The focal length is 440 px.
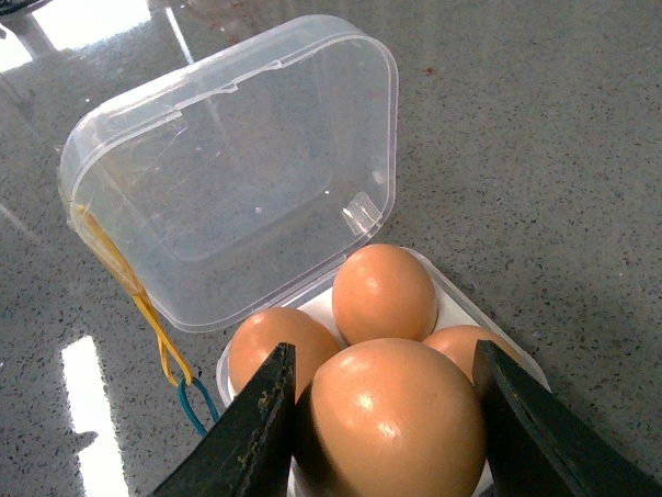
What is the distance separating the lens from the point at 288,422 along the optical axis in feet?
0.278

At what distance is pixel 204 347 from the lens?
22.0 cm

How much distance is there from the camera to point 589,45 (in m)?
0.342

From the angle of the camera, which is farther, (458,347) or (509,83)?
(509,83)

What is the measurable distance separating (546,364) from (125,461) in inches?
7.50

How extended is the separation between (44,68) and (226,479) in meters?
0.584

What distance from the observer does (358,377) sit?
0.087 metres

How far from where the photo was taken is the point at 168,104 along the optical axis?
4.31 inches

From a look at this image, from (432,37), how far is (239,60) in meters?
0.336

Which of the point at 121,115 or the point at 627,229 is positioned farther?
the point at 627,229

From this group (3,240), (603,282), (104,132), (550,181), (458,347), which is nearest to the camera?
(104,132)

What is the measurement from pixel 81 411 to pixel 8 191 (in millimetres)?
228

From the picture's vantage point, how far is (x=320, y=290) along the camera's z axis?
188 mm

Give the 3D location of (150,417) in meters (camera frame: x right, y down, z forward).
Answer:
(-0.084, 0.079, 0.203)

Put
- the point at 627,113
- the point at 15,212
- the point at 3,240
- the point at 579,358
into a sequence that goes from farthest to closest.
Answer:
the point at 15,212, the point at 3,240, the point at 627,113, the point at 579,358

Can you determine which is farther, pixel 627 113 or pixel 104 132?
pixel 627 113

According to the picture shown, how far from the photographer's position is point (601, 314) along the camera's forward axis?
19.7 cm

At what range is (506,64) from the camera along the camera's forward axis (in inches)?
13.63

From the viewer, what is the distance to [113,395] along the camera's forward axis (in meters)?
0.214

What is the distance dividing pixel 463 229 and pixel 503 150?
7.4 centimetres

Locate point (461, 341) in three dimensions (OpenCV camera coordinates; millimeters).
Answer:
(41, 29, 135)

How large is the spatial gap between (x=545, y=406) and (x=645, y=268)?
7.01 inches

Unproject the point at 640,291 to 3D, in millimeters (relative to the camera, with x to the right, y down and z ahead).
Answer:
(146, 20, 201)
